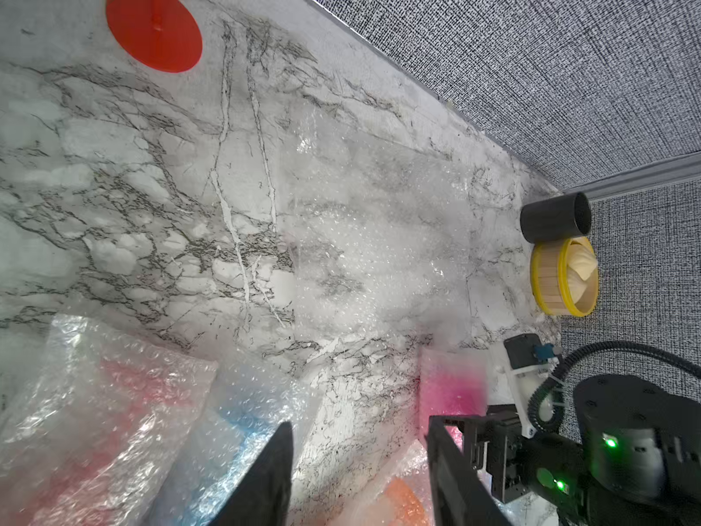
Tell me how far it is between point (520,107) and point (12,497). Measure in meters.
0.723 m

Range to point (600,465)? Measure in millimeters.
202 mm

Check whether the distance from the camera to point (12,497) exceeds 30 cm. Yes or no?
No

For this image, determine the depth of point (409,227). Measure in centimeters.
43.2 cm

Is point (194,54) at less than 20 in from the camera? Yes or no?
Yes

